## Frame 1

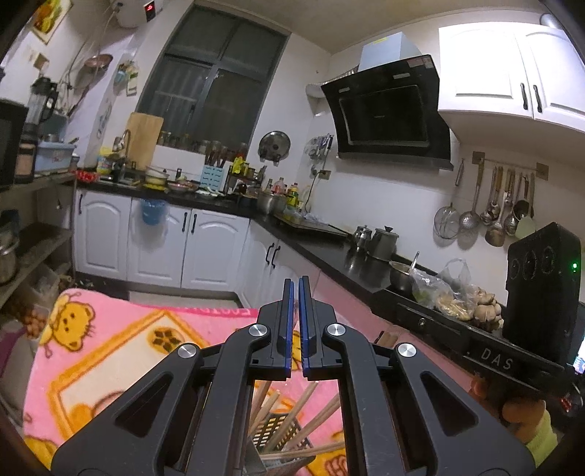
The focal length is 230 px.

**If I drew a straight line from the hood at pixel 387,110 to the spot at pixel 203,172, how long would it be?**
1.49 m.

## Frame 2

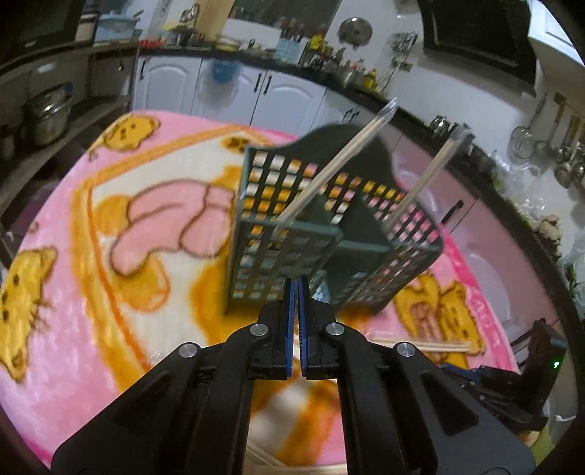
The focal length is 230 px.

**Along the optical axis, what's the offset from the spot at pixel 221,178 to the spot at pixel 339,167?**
-0.16 m.

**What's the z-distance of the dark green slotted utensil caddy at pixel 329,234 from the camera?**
0.14 m.

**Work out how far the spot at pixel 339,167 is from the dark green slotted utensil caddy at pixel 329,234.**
0.06 m.

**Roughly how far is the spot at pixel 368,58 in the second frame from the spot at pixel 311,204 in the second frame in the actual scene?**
2.14 m.

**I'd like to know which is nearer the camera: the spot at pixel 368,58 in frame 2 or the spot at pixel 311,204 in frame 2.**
The spot at pixel 311,204 in frame 2.

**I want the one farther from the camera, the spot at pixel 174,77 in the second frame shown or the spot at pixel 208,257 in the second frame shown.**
The spot at pixel 174,77 in the second frame shown.

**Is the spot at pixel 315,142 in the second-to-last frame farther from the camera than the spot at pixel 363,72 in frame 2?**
Yes.

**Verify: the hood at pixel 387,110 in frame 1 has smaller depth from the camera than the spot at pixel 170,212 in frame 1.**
Yes.

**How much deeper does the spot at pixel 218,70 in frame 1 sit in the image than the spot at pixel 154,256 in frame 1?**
0.37 m.

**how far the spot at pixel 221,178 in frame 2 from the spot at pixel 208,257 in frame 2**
0.15 m.

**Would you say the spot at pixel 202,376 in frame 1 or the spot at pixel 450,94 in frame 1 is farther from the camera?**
The spot at pixel 450,94 in frame 1.

